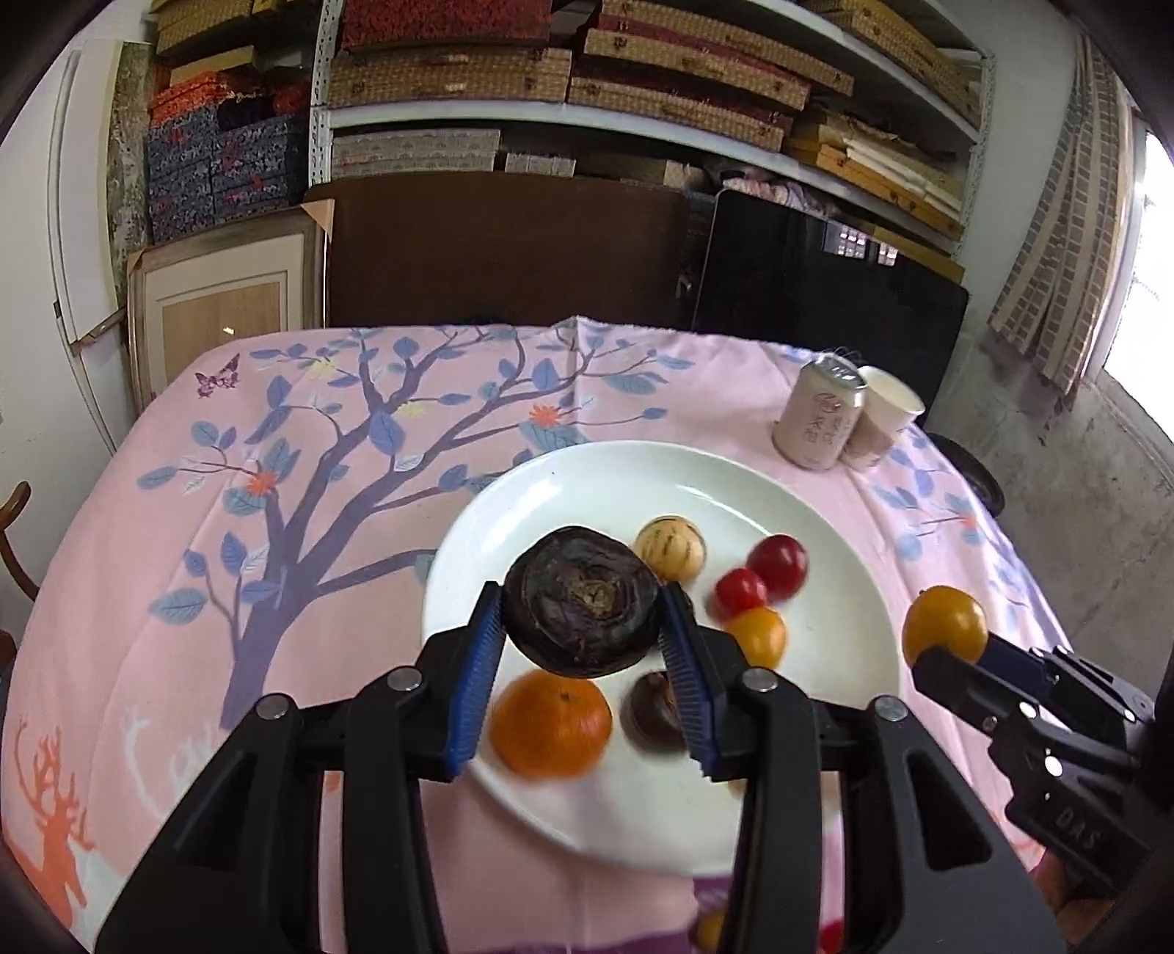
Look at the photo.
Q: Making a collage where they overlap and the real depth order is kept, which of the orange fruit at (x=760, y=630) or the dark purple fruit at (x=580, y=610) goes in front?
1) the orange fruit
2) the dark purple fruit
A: 2
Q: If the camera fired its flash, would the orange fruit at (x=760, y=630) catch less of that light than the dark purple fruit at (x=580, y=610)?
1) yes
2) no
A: 1
